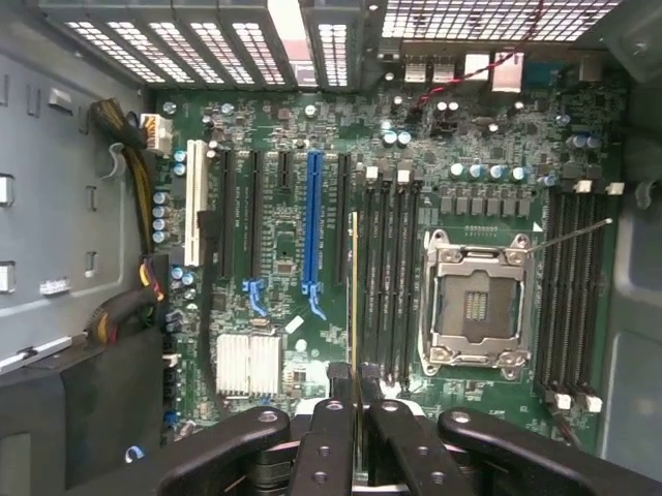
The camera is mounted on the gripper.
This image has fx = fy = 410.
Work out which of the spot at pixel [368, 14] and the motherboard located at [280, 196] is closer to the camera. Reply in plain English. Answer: The spot at pixel [368, 14] is the nearer one.
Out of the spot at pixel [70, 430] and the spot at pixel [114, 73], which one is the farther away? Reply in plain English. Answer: The spot at pixel [114, 73], by depth.
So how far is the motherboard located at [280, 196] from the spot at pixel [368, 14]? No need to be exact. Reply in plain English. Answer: roughly 13 cm
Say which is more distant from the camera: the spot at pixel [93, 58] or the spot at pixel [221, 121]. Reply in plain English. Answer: That's the spot at pixel [221, 121].
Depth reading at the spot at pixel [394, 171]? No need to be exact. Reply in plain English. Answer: 28 cm.
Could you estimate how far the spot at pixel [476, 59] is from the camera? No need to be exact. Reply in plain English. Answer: Maybe 25 cm.
